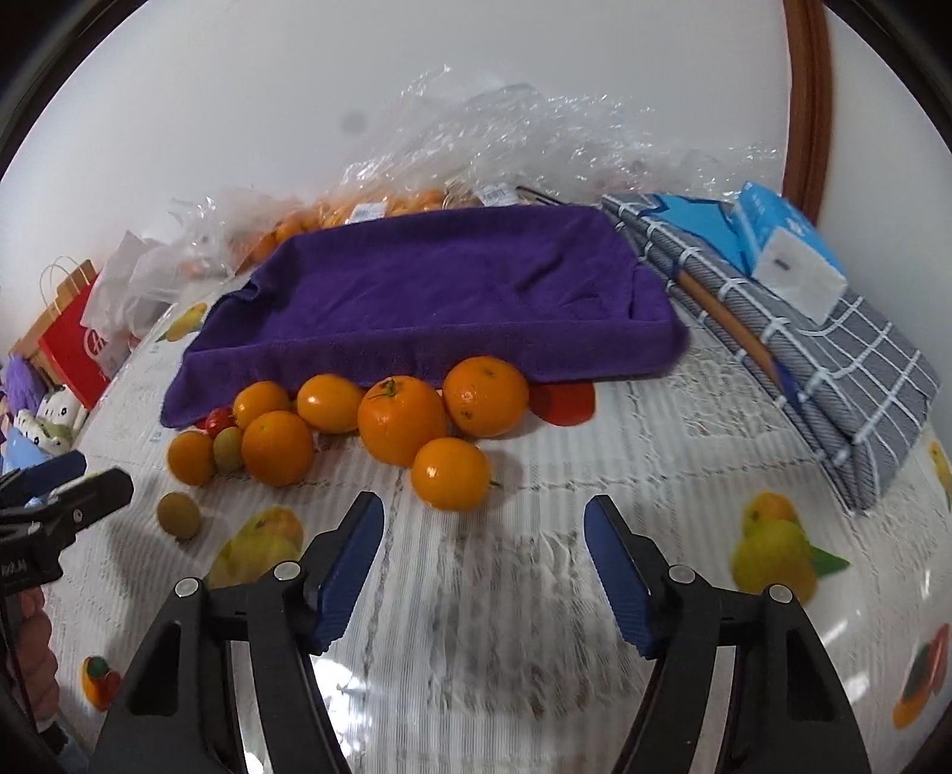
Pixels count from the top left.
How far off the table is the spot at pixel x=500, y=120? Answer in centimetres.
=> 12.6 cm
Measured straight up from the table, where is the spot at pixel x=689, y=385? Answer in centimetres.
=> 0.0 cm
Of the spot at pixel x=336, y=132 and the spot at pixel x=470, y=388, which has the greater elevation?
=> the spot at pixel x=336, y=132
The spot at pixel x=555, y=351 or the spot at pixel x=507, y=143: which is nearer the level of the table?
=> the spot at pixel x=555, y=351
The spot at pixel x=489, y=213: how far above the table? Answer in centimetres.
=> 3.9 cm
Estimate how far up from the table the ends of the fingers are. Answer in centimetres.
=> 2.4 cm
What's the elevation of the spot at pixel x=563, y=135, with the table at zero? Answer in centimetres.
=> 10.5 cm
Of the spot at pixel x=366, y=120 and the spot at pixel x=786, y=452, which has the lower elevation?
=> the spot at pixel x=786, y=452
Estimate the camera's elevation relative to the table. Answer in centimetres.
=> 14.2 cm
